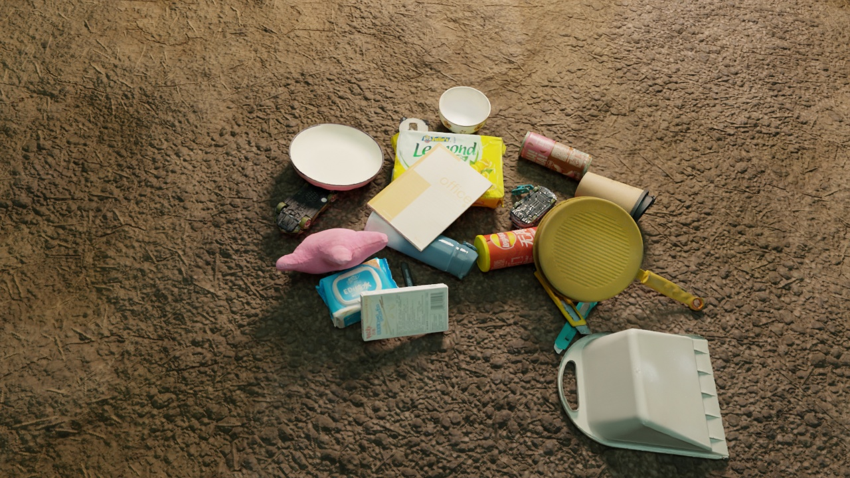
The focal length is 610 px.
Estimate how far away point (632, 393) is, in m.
1.010
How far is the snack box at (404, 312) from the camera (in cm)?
107.8
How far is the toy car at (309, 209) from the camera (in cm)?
120.3
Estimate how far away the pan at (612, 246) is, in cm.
113.5
